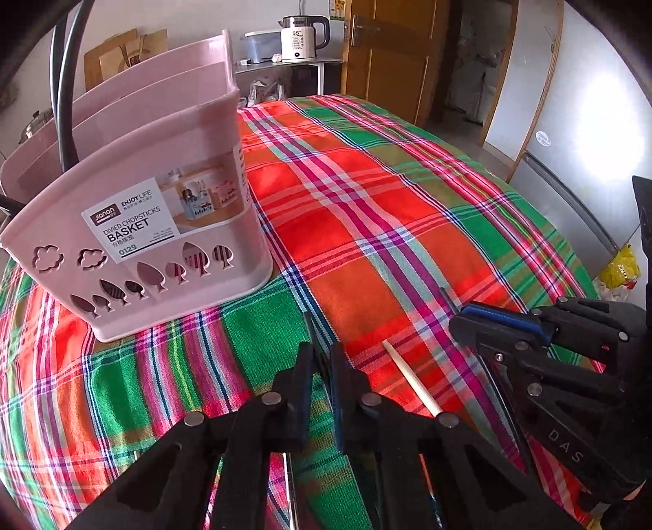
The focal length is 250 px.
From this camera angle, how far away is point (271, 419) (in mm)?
72

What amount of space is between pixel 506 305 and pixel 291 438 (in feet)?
0.538

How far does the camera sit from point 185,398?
109 mm

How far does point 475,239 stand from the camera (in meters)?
0.175

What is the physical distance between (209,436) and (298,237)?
0.444 ft

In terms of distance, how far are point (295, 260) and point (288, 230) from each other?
0.092 ft

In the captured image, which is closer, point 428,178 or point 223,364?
point 223,364

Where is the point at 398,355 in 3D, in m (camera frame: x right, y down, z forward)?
(0.040, 0.037, 0.124)

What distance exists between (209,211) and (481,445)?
0.436 ft

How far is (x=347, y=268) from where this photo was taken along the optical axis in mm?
156

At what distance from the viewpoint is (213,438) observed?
0.206 ft

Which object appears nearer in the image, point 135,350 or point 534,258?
point 135,350

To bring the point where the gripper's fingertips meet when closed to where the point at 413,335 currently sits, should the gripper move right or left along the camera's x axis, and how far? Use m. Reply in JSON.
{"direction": "right", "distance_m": 0.052}

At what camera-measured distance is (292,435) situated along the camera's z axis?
0.067 m

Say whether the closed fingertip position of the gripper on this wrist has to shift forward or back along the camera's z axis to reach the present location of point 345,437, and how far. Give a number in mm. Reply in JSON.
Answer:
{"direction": "back", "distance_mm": 65}

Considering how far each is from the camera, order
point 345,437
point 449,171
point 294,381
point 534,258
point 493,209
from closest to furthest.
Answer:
point 345,437, point 294,381, point 534,258, point 493,209, point 449,171

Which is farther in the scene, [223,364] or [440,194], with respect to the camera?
[440,194]

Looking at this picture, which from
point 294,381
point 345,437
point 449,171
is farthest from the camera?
point 449,171

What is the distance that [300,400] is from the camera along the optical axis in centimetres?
8.0

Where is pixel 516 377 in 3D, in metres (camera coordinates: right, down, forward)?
(0.089, 0.042, 0.083)

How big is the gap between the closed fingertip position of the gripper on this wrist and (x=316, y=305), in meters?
0.026

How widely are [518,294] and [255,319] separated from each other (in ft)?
0.620

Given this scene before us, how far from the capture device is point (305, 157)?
0.235m

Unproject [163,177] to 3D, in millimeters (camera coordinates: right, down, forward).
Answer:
(-60, -41, 74)

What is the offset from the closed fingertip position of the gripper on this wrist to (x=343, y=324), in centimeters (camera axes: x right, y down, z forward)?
(1.2, -1.3, 0.6)

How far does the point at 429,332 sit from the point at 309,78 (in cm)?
139.2

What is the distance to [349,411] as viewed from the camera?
75 mm
